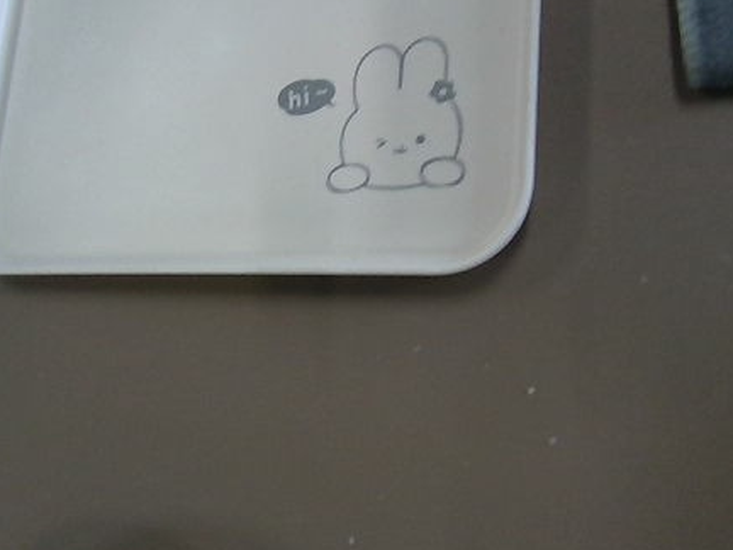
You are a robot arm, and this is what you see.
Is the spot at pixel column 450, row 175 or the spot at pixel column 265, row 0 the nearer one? the spot at pixel column 450, row 175
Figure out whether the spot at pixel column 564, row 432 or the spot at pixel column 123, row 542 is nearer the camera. the spot at pixel column 564, row 432
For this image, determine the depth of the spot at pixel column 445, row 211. around 0.303 m
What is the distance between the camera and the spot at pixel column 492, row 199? around 0.294 m
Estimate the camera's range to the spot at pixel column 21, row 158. around 0.411 m
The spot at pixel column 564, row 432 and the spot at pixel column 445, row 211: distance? around 0.092 m
